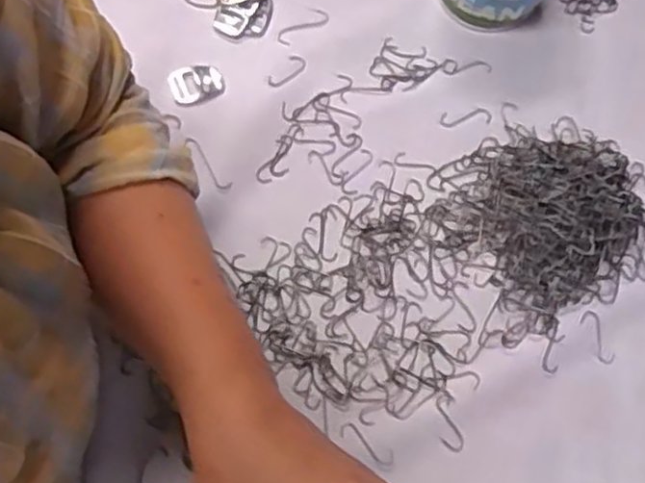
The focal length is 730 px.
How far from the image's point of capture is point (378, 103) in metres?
0.555

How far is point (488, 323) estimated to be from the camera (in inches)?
20.01

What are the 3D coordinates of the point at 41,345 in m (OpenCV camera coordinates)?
(-0.116, 0.043, 0.294)

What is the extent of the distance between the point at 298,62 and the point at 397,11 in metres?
0.091

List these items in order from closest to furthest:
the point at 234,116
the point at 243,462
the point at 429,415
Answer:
the point at 243,462, the point at 429,415, the point at 234,116

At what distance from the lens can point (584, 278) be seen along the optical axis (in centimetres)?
51.3

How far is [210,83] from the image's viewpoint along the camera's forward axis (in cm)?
54.6

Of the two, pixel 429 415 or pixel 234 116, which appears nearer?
pixel 429 415

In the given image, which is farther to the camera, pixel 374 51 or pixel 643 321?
pixel 374 51

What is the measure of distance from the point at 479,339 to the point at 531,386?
46 mm

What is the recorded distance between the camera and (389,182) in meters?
0.536

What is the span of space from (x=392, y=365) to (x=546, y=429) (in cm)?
10.9

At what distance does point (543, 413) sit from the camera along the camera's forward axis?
0.491 m

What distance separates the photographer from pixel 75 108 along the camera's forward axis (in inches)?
12.62

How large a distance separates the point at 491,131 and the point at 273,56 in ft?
0.569

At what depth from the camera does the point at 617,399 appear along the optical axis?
0.500 metres

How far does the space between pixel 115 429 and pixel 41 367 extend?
0.585 ft

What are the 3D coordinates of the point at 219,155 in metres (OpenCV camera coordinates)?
(-0.075, -0.062, 0.521)

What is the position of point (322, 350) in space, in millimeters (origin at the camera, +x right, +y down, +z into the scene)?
(0, 74, 493)

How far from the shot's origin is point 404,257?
0.518 meters

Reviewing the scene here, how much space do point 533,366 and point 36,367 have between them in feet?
1.098

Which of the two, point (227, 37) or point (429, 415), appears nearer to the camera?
point (429, 415)

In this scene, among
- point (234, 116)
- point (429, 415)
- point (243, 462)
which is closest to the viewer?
point (243, 462)
